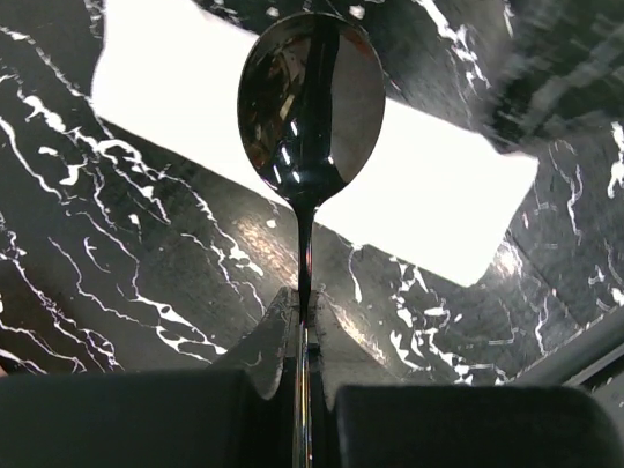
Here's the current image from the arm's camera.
Question: How far is the spot at <143, 60> from where the picture was taken (m)? Reply in plain English.
Answer: Close to 0.239m.

Question: What's the length of the vector from the spot at <143, 60> to the spot at <582, 173> (m)? Reply in plain English.
Answer: Estimated: 0.267m.

Question: Kindly provide the distance between the spot at <489, 186> and the spot at <36, 272>. (in m) Reply in plain English.
Answer: roughly 0.301m

